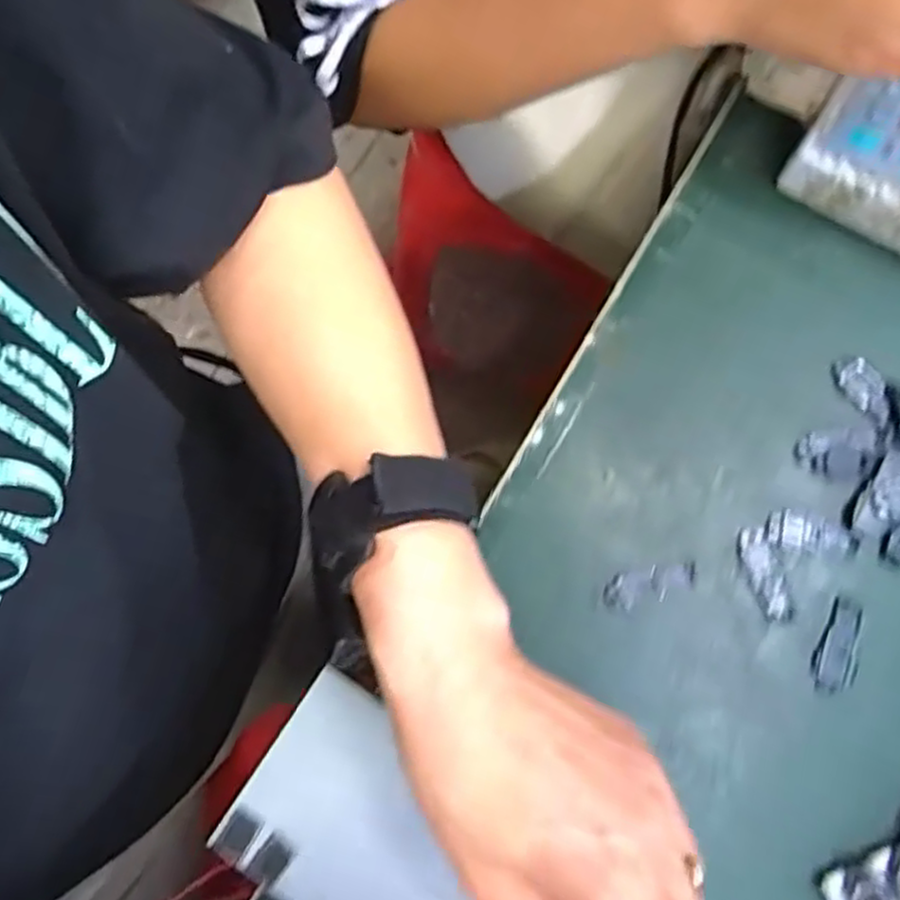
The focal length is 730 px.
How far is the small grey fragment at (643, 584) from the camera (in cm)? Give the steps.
Edges: (601, 599), (696, 569)
Physical size ~ 4.3 cm
Size in pixels = sqrt((696 - 601)**2 + (599 - 569)**2) = 100 px
Distance = focal length * physical size / size in pixels = 730 * 4.3 / 100 = 31.4 cm
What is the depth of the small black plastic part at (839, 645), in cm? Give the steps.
Edges: (844, 596), (829, 693)
Physical size ~ 4.1 cm
Size in pixels = sqrt((844 - 829)**2 + (693 - 596)**2) = 98 px
Distance = focal length * physical size / size in pixels = 730 * 4.1 / 98 = 30.5 cm
